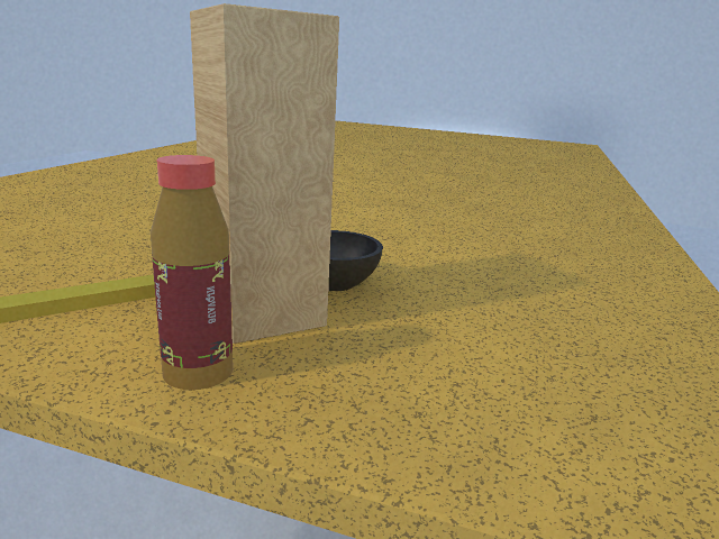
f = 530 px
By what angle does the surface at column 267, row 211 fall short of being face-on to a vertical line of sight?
around 90 degrees
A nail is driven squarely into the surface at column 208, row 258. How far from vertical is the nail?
around 90 degrees
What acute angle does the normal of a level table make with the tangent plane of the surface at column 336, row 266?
around 9 degrees
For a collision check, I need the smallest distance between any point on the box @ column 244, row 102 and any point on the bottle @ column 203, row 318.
around 1.6 cm
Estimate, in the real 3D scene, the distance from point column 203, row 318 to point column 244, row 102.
around 13.0 cm
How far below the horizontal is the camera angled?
around 21 degrees
